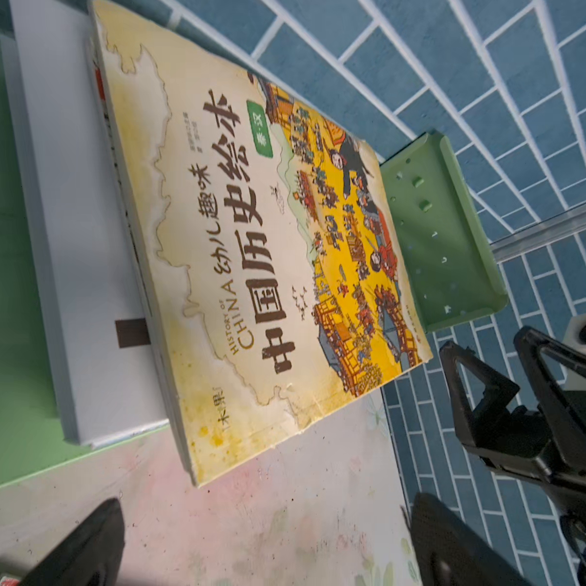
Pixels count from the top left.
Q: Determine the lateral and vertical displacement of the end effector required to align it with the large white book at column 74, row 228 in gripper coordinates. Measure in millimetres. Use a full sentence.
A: The alignment correction needed for the large white book at column 74, row 228 in the gripper's frame is 74 millimetres left and 59 millimetres up.
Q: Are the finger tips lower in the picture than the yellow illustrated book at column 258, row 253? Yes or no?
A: Yes.
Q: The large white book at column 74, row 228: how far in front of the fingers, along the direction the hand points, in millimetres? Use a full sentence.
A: Depth-wise, along the approach, the large white book at column 74, row 228 lies in front of the fingers by 63 millimetres.
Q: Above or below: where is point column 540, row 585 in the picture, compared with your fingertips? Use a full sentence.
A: Point column 540, row 585 appears below the fingertips in the picture.
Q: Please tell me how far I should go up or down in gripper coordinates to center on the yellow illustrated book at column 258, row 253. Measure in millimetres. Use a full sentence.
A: In the gripper's frame, the vertical correction needed to align with the yellow illustrated book at column 258, row 253 is 37 millimetres up.
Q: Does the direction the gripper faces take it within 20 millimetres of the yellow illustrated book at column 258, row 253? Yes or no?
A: no
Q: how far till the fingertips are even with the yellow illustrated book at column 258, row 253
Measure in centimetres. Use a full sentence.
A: The approach-axis offset between the TCP and the yellow illustrated book at column 258, row 253 is 10.5 centimetres.
